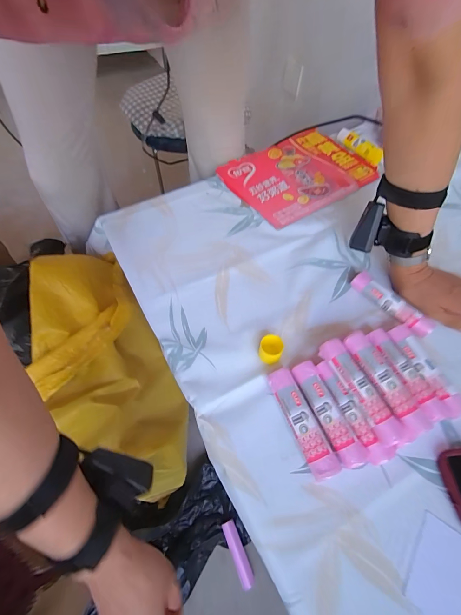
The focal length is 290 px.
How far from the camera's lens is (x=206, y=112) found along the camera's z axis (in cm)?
56.6

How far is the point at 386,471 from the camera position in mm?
314

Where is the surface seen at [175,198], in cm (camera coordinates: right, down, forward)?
(-10.1, -20.1, 53.3)

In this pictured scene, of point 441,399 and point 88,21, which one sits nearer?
point 88,21

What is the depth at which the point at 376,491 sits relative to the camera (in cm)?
30.4

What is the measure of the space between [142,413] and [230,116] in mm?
568

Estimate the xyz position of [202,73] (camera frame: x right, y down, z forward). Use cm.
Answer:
(-5.1, -43.0, 52.9)

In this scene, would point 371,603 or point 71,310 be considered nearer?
point 371,603

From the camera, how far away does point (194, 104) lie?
56.2cm

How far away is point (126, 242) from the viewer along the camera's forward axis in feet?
1.60

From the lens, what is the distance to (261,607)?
59.3 centimetres

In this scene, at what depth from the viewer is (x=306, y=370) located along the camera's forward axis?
0.35 m

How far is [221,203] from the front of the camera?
53.4cm

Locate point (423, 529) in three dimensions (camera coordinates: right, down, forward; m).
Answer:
(0.192, 0.220, 0.286)

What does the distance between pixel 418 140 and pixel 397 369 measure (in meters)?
0.26

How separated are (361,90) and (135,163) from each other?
0.97 m

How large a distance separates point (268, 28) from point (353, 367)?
4.001 ft

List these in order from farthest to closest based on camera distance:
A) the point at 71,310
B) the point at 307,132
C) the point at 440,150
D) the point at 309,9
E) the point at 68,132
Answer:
the point at 309,9, the point at 307,132, the point at 68,132, the point at 71,310, the point at 440,150

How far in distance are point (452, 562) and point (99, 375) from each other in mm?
464

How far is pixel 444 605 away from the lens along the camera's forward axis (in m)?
0.26

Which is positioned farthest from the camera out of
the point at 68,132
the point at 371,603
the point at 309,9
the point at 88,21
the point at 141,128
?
the point at 309,9

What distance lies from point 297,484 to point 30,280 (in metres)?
0.44

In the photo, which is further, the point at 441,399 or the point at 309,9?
the point at 309,9
